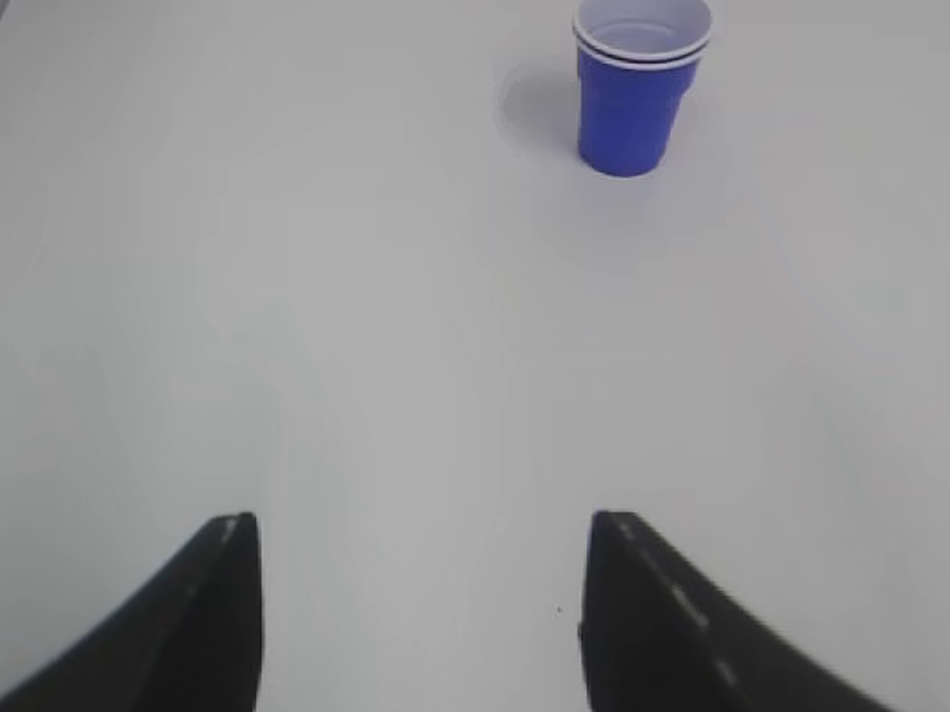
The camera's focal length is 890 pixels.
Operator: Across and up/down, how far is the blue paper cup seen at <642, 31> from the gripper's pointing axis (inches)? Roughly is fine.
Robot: Right 5 in, up 2 in
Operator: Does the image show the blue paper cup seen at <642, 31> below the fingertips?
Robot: No
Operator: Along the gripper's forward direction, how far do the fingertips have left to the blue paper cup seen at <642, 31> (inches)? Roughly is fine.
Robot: About 17 in
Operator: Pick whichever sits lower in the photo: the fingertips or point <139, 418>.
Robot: The fingertips
